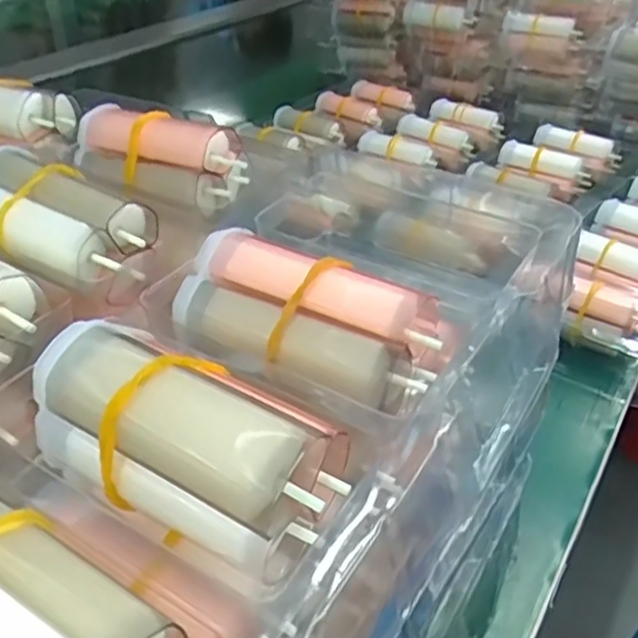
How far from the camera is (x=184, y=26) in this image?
1.358 metres

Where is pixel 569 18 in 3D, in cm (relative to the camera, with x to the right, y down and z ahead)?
(21.7, -26.1, 58.1)

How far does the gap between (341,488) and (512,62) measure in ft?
1.818

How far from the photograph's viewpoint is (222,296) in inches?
7.04

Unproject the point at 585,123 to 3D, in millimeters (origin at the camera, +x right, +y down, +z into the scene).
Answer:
(242, -178, 608)

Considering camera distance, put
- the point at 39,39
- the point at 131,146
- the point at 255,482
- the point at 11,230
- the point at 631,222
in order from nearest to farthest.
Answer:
1. the point at 255,482
2. the point at 11,230
3. the point at 131,146
4. the point at 631,222
5. the point at 39,39

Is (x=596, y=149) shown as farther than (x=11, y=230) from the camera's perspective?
Yes

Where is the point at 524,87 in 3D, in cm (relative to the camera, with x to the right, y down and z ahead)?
(19.0, -21.4, 61.8)

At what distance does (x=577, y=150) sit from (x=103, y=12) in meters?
1.175

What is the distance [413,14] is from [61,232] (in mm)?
526

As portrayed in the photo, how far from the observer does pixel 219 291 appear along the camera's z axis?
0.179 metres

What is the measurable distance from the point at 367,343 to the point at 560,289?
8.0cm

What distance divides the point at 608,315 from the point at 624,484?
837 millimetres

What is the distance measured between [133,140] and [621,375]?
0.881 feet

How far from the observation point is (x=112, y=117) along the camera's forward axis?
10.26 inches

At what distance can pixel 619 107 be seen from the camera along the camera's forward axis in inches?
23.35

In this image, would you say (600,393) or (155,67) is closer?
(600,393)

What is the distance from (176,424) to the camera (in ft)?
0.452

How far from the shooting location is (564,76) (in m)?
0.603

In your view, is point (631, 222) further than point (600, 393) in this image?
Yes

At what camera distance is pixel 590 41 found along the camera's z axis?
22.25 inches

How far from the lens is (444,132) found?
544 millimetres

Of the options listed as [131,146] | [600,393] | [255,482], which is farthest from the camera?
[600,393]
